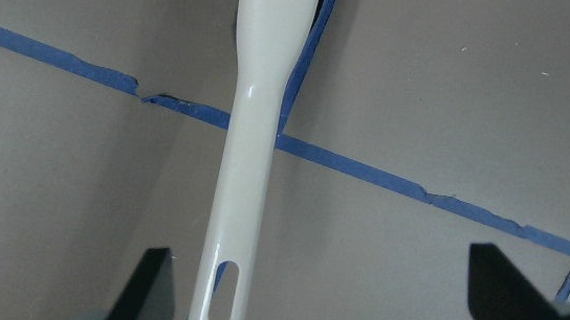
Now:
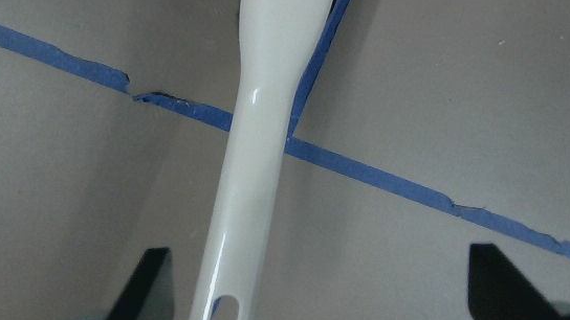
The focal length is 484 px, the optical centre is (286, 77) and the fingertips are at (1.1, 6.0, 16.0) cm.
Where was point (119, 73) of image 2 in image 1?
[130, 78]
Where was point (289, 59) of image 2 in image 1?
[279, 61]
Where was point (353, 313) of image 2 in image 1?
[339, 294]
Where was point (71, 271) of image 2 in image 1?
[83, 257]
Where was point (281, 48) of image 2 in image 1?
[272, 52]
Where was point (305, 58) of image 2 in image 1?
[294, 59]
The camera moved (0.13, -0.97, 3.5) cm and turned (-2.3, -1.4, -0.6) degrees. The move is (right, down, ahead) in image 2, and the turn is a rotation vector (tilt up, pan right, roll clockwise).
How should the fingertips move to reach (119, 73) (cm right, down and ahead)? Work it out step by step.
Match in image 1: (130, 78)
Lens distortion: small
Without the rotation = (130, 78) rotated by (2.3, 1.4, 0.6) degrees = (143, 57)
Disparity in x = 143 − 119 = 24 px
Pixels from centre = 143 − 286 = -143 px
Depth = (focal length × move right − pixels from centre × move ahead) ÷ disparity = (484 × 0.13 − (-143) × 3.5) ÷ 24 = (62.92 − (-500.5)) ÷ 24 = 563.42 ÷ 24 = 23.5 cm
Right of the camera = (x − centre x) × depth ÷ focal length = (119 − 286) × 23.5 ÷ 484 = -8.1 cm
Down from the camera = (y − centre y) × depth ÷ focal length = (73 − 77) × 23.5 ÷ 484 = -0.2 cm
Offset = (right, down, depth) − fingertips = (-8.1, -0.2, 23.5) − (1.1, 6.0, 16.0) = (-9.2, -6.2, 7.5) cm
Is that point where the fingertips would close? no
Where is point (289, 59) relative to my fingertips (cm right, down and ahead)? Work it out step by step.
Match in image 1: (279, 61)
Lens distortion: small
Without the rotation = (279, 61) rotated by (2.3, 1.4, 0.6) degrees = (291, 42)
Disparity in y = 42 − 59 = -17 px
Pixels from centre = 42 − 77 = -35 px
Depth = (focal length × move down − pixels from centre × move ahead) ÷ disparity = (484 × (-0.97) − (-35) × 3.5) ÷ (-17) = (-469.48 − (-122.5)) ÷ (-17) = -346.98 ÷ (-17) = 20.4 cm
Right of the camera = (x − centre x) × depth ÷ focal length = (289 − 286) × 20.4 ÷ 484 = 0.1 cm
Down from the camera = (y − centre y) × depth ÷ focal length = (59 − 77) × 20.4 ÷ 484 = -0.8 cm
Offset = (right, down, depth) − fingertips = (0.1, -0.8, 20.4) − (1.1, 6.0, 16.0) = (-1.0, -6.8, 4.4) cm
Is that point where the fingertips would close? no
